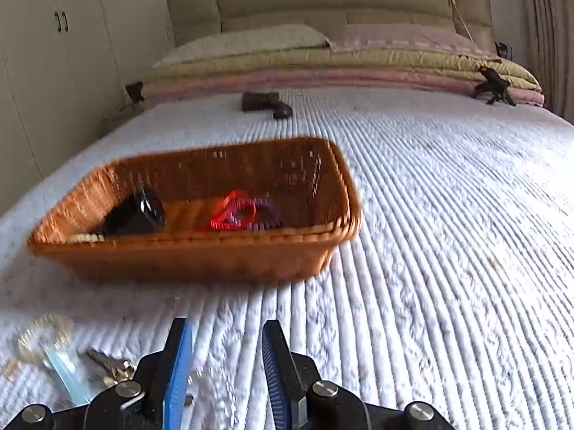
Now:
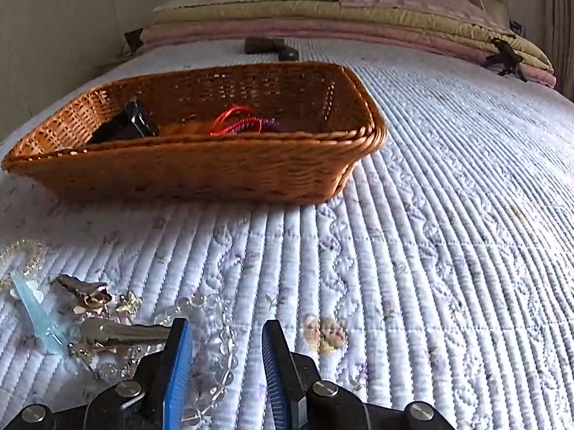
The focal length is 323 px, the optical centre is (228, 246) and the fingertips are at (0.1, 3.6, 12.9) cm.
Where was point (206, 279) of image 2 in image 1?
[212, 353]
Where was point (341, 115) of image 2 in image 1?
[327, 194]
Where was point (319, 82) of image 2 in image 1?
[308, 157]
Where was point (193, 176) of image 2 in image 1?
[197, 263]
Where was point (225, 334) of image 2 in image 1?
[228, 400]
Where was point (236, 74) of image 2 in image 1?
[232, 153]
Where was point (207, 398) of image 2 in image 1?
out of view
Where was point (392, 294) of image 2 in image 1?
[367, 359]
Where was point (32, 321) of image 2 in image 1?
[67, 389]
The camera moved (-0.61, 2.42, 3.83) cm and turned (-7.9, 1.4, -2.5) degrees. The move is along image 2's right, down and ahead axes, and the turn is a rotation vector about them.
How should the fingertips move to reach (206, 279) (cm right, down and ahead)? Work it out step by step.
In image 1: (212, 353)
Lens distortion: too large to triangulate
Estimated depth ≈ 18.1 cm
Right of the camera = (x - centre x) · depth / focal length = (206 - 228) · 18.1 / 323 = -1.2 cm
Down from the camera = (y - centre y) · depth / focal length = (279 - 246) · 18.1 / 323 = 1.8 cm
Offset = (right, down, depth) - fingertips = (-1.2, 1.8, 18.1) - (0.1, 3.6, 12.9) = (-1.3, -1.8, 5.2) cm
Between the fingers? no
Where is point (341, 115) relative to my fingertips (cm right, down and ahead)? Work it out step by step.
In image 1: (327, 194)
Lens distortion: too large to triangulate
Estimated depth ≈ 22.9 cm
Right of the camera ≈ 9.0 cm
Down from the camera ≈ -10.4 cm
Offset = (right, down, depth) - fingertips = (9.0, -10.4, 22.9) - (0.1, 3.6, 12.9) = (8.9, -14.0, 10.0) cm
Between the fingers? no
